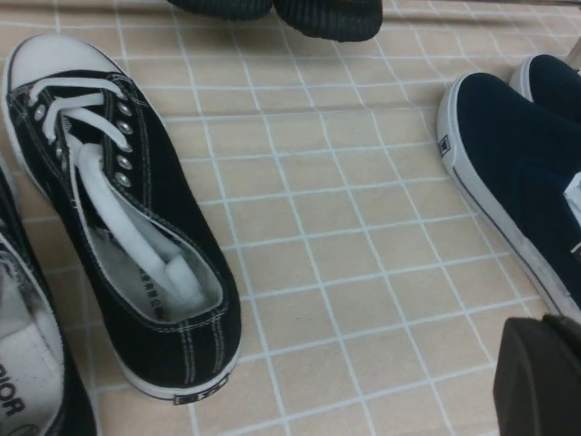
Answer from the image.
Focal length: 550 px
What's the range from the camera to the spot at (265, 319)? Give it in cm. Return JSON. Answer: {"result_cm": 34.3}
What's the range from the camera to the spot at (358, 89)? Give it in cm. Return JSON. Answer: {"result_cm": 49.6}
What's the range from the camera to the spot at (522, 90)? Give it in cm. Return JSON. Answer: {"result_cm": 48.1}
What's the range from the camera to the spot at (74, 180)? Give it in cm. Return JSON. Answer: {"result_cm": 28.4}
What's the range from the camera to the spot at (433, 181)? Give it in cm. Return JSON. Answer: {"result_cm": 44.4}
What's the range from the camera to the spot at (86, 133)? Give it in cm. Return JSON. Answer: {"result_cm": 31.1}
